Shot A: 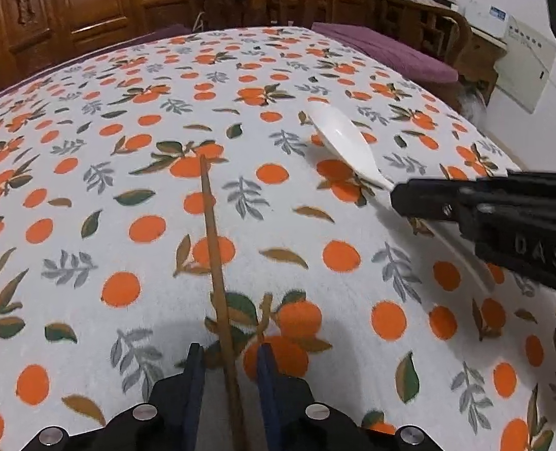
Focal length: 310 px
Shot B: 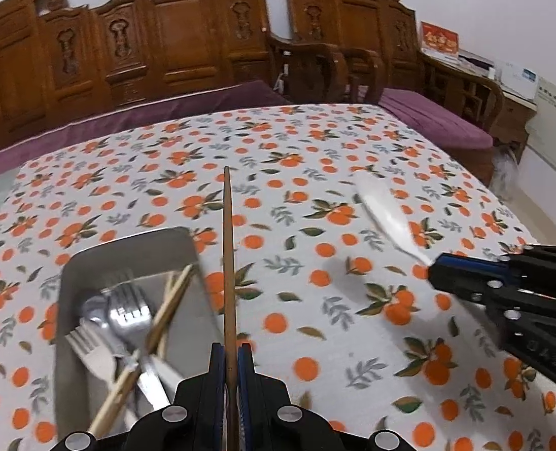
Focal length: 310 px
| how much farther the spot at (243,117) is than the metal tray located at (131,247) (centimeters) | 35.8 |
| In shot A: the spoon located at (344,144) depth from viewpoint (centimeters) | 18.5 |
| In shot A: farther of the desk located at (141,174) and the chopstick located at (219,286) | desk |
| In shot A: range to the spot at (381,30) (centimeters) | 115.2 |
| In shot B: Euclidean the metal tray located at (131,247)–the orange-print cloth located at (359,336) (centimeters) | 21.7 |
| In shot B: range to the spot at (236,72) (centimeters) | 117.0 |
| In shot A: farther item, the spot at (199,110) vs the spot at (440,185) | spot at (199,110) |
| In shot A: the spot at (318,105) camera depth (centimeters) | 19.4 |
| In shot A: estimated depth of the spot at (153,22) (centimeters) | 87.7 |
